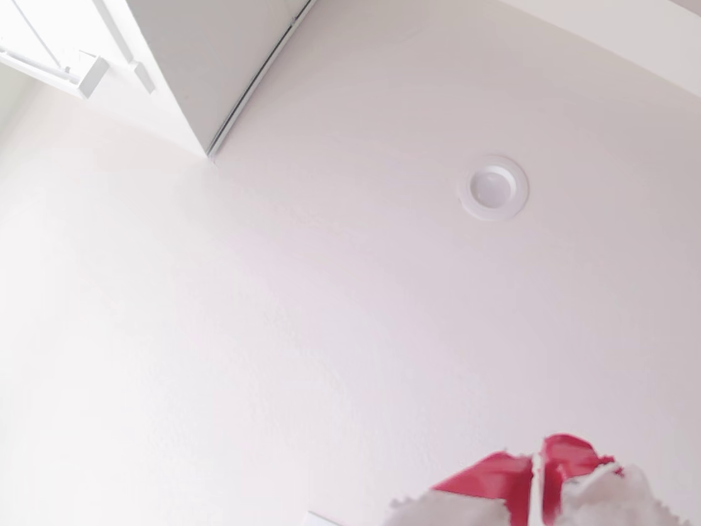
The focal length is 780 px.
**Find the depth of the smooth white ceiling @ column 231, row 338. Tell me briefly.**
The depth is 85.6 centimeters.

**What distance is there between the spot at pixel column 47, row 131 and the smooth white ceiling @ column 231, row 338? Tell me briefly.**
~40.6 centimeters

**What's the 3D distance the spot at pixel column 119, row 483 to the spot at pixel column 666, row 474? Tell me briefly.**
It's about 62.5 centimeters.

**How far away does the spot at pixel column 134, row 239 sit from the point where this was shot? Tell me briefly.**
I'd estimate 89.8 centimeters.

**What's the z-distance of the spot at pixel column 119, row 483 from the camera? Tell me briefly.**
Around 83.9 centimeters.

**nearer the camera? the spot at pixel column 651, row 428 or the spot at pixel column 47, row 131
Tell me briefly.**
The spot at pixel column 651, row 428, I think.

